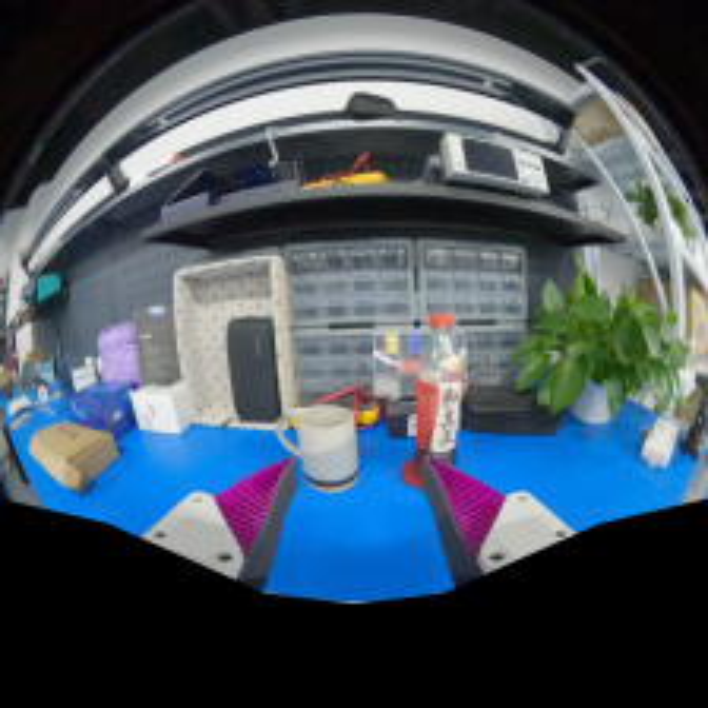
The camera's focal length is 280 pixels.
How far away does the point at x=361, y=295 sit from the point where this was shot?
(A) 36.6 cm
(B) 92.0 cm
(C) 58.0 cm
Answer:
C
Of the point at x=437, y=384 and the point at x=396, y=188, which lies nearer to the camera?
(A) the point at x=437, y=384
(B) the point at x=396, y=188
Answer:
A
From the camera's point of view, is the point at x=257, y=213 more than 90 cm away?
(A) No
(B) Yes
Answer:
A
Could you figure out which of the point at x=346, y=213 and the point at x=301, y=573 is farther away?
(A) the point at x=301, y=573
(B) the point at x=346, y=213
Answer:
B
